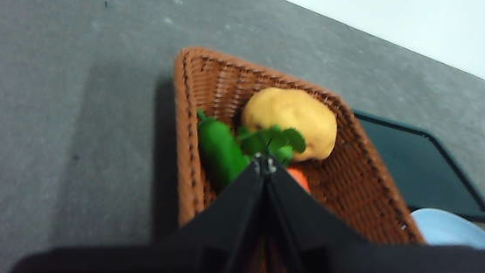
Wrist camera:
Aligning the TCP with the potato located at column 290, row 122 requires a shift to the right.
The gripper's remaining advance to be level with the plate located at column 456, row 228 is 235 millimeters.
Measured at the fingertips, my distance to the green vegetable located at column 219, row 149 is 176 millimeters.
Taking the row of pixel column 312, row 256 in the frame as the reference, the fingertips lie above it.
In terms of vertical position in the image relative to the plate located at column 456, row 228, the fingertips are further up.
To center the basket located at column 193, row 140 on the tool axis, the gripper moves 50 millimeters to the left and 60 millimeters down.
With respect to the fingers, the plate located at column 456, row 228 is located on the right.
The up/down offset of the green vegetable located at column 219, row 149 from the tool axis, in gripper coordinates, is 78 millimeters down.
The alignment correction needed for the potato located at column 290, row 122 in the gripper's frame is 22 millimeters to the right and 77 millimeters down.
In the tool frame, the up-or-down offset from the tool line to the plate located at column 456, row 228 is 220 millimeters down.
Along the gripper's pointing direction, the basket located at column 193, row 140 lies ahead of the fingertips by 134 millimeters.
